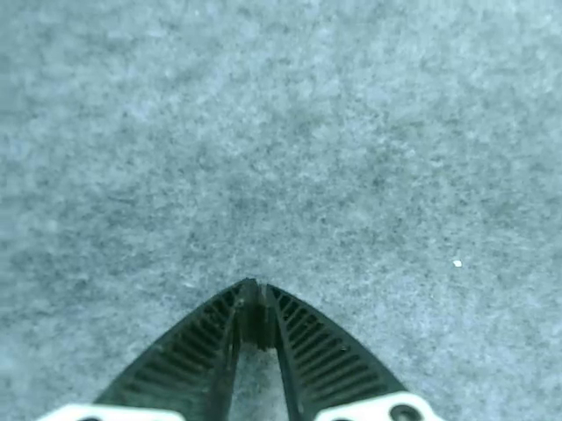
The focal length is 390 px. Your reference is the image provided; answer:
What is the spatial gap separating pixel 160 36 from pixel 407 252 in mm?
109

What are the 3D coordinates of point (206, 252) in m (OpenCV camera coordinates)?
(-0.028, 0.014, 0.130)

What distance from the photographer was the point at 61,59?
0.423 feet

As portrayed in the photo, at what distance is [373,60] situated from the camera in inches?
5.09

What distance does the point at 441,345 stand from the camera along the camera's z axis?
0.444ft

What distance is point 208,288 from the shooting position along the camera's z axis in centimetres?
13.1

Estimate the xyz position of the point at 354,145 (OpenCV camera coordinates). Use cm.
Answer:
(2.0, -2.2, 13.4)

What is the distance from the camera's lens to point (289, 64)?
0.423 ft

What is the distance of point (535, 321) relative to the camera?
0.13 m

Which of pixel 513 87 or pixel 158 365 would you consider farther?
pixel 513 87

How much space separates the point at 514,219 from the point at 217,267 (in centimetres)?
9.9

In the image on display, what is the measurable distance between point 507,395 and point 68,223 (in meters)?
0.15

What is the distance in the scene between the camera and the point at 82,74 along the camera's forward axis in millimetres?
129

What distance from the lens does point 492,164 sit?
0.13 meters

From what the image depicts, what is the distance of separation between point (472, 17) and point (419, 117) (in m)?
0.04

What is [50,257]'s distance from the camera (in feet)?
0.41

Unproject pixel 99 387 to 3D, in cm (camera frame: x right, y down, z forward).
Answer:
(-6.1, 5.6, 12.5)

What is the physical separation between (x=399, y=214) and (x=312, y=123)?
43 mm

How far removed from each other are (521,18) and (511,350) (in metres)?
0.11

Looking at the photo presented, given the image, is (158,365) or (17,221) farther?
(17,221)
